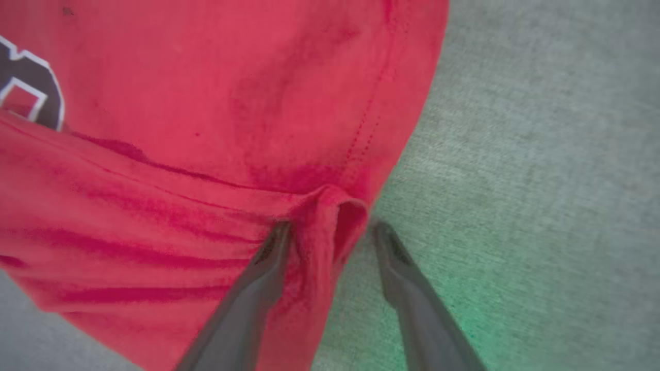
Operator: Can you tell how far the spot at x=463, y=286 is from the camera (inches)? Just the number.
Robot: 3.7
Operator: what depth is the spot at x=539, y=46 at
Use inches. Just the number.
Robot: 3.6
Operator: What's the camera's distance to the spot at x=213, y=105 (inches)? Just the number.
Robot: 4.1
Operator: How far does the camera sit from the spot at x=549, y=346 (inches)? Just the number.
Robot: 3.7
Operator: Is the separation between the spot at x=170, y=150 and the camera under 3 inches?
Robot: No.
